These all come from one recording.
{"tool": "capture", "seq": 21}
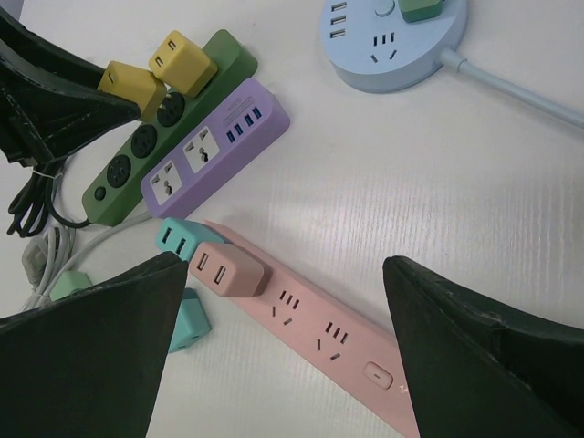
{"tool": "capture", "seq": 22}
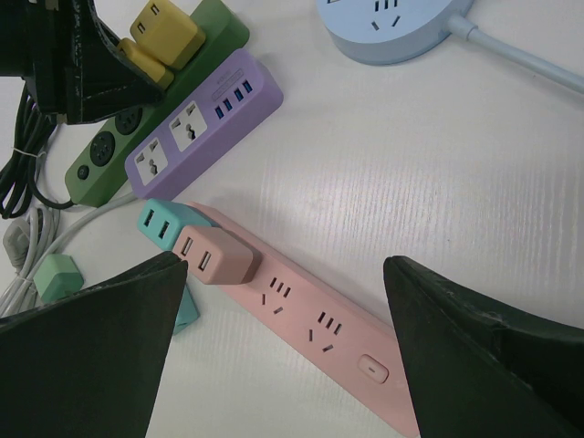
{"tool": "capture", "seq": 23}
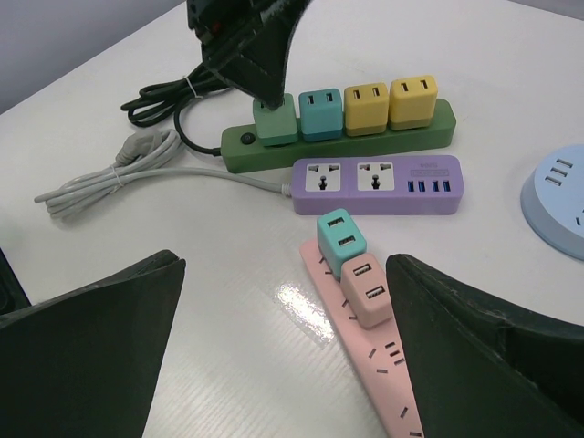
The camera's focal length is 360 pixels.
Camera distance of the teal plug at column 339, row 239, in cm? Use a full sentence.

The camera sees the teal plug at column 339, row 239 at a depth of 25.9 centimeters.

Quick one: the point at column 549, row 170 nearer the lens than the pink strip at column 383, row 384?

no

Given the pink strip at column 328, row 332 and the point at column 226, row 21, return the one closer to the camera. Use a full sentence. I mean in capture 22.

Between the pink strip at column 328, row 332 and the point at column 226, row 21, the one that comes first in depth is the pink strip at column 328, row 332.

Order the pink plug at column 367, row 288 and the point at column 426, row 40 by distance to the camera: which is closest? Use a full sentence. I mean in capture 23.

When the pink plug at column 367, row 288 and the point at column 426, row 40 are compared by distance to the camera, the closer is the pink plug at column 367, row 288.

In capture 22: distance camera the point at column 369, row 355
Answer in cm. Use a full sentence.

The range from the camera to the point at column 369, row 355 is 21.2 centimeters.

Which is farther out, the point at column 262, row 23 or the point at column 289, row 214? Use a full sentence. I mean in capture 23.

Comparing the point at column 289, row 214 and the point at column 262, row 23, the more distant object is the point at column 289, row 214.

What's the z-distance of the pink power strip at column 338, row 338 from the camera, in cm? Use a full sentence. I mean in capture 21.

In camera coordinates, the pink power strip at column 338, row 338 has a depth of 23.9 centimeters.

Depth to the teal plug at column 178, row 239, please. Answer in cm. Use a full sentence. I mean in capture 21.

From where the picture was taken, the teal plug at column 178, row 239 is about 26.1 centimeters away.

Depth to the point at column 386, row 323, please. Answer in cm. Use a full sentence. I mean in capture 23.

The camera sees the point at column 386, row 323 at a depth of 26.6 centimeters.

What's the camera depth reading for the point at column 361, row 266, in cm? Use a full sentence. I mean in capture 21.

From where the picture was taken, the point at column 361, row 266 is about 26.8 centimeters away.

